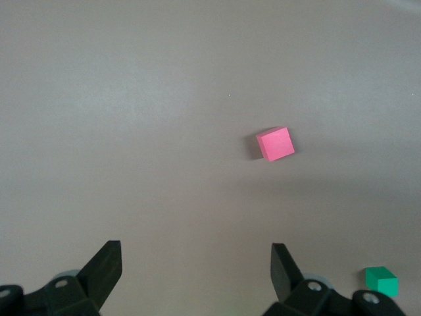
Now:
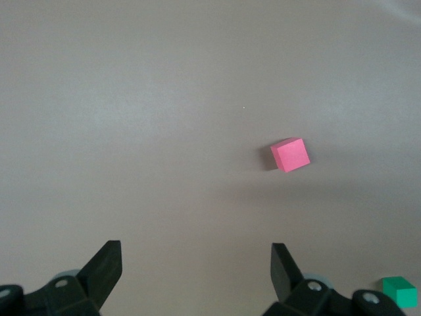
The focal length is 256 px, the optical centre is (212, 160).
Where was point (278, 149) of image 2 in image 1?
[263, 138]
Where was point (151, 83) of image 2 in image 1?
[135, 69]
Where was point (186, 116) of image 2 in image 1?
[171, 103]
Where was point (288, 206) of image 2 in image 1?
[273, 196]
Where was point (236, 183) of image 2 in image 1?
[221, 172]
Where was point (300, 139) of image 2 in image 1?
[285, 128]
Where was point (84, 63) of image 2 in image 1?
[66, 47]
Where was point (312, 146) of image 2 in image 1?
[299, 135]
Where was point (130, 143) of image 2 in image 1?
[114, 130]
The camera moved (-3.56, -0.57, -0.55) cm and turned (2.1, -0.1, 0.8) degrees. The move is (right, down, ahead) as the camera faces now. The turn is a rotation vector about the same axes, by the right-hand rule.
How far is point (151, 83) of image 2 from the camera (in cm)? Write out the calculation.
Match in image 1: (135, 69)
Lens distortion: small
Without the rotation = (135, 69) rotated by (-2.1, 0.1, -0.8) degrees = (135, 81)
Parallax in x = 135 - 151 = -16 px
Pixels from centre = 135 - 212 = -77 px
Depth = (focal length · move right - pixels from centre · move ahead) / parallax = (256 · (-3.56) - (-77) · (-0.55)) / (-16) = (-911.36 - 42.35) / (-16) = -953.71 / (-16) = 59.6 cm
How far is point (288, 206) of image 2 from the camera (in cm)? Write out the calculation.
Match in image 1: (273, 196)
Lens distortion: small
Without the rotation = (273, 196) rotated by (-2.1, 0.1, -0.8) degrees = (274, 205)
Parallax in x = 274 - 288 = -14 px
Pixels from centre = 274 - 212 = 62 px
Depth = (focal length · move right - pixels from centre · move ahead) / parallax = (256 · (-3.56) - 62 · (-0.55)) / (-14) = (-911.36 - (-34.1)) / (-14) = -877.26 / (-14) = 62.7 cm
